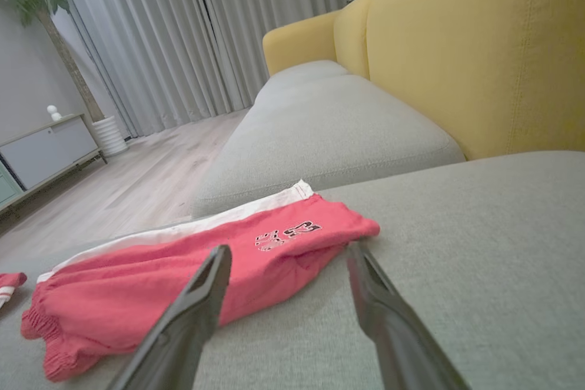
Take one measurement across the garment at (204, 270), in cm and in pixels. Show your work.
Actual size ≈ 31.4 cm
Edges: (21, 333), (361, 217)
Size in the image = √((361 - 21)² + (333 - 217)²) = 359 px
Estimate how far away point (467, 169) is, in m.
0.37
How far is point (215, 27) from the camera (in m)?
3.00
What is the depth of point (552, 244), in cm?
22.9
